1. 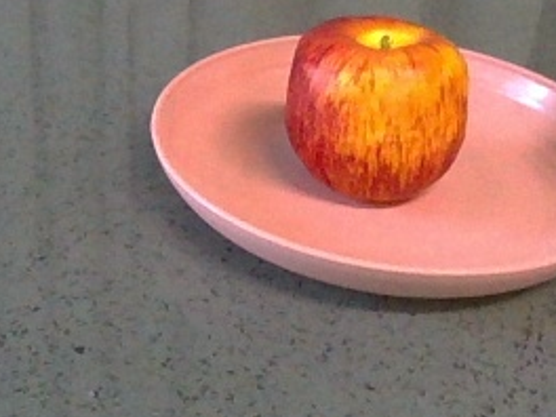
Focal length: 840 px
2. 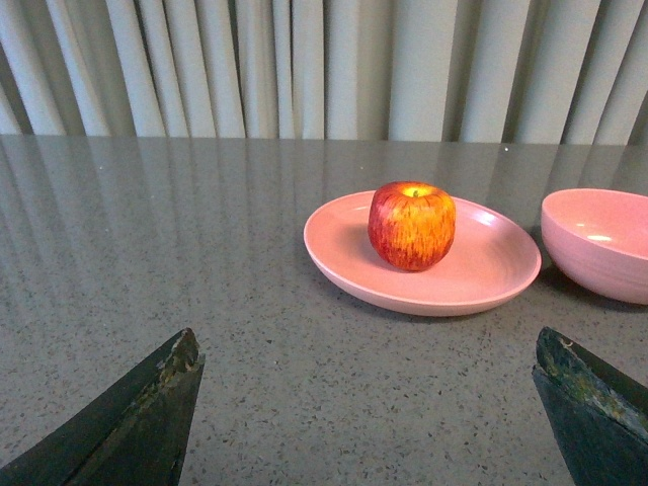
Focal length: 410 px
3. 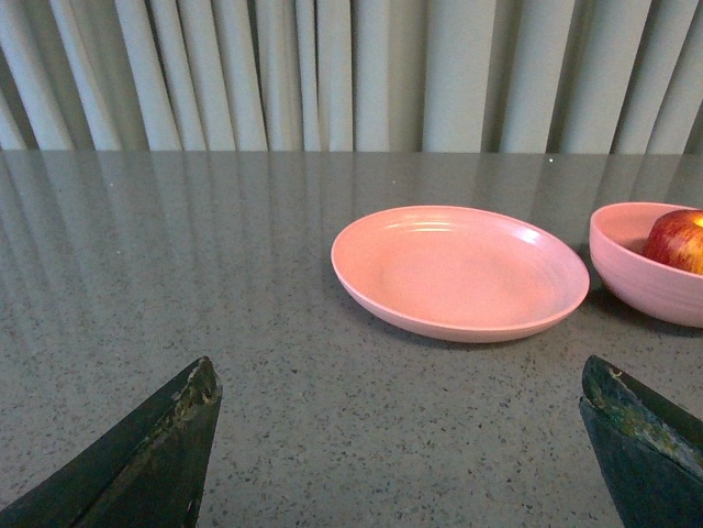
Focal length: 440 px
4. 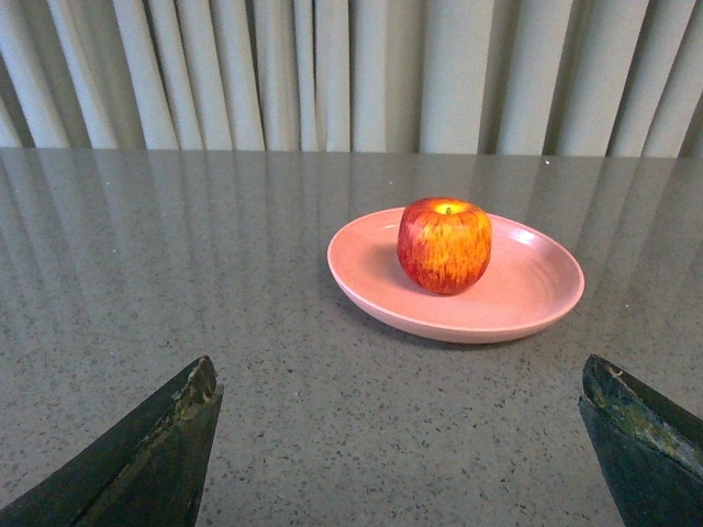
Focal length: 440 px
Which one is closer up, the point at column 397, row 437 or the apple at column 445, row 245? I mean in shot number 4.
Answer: The point at column 397, row 437 is the nearer one.
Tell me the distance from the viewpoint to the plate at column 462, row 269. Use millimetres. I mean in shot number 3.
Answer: The camera is 370 mm from the plate at column 462, row 269.
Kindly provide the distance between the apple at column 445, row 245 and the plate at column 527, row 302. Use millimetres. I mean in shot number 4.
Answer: About 85 mm.
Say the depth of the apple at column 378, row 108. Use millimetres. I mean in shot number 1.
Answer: That's 302 mm.
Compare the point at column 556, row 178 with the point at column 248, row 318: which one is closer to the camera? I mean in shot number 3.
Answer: It's the point at column 248, row 318.
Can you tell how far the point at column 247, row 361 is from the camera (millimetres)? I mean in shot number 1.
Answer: About 268 mm from the camera.
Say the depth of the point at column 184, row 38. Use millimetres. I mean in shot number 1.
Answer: Approximately 494 mm.
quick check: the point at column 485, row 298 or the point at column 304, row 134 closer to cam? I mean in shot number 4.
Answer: Looks like the point at column 485, row 298.
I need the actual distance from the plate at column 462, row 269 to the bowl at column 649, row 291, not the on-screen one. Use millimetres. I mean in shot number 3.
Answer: Estimated: 133 mm.
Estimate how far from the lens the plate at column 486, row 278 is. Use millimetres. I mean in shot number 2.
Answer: 329 mm or so.
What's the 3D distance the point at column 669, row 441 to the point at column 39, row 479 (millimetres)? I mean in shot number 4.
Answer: My estimate is 250 mm.
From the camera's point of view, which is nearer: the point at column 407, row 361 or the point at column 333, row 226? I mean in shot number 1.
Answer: That would be the point at column 407, row 361.
